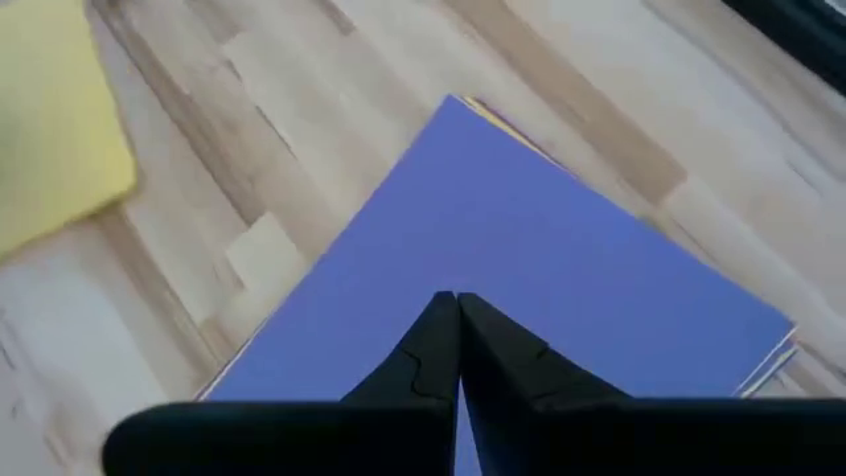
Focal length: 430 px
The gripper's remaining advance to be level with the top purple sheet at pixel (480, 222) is 16.8 centimetres.
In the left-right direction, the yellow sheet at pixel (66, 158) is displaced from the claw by 28.9 centimetres left.
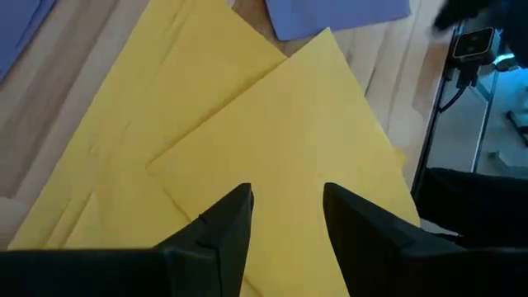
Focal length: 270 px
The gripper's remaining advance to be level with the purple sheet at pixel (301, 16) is 19.5 centimetres.
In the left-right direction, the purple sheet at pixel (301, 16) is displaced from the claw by 2.4 centimetres right.
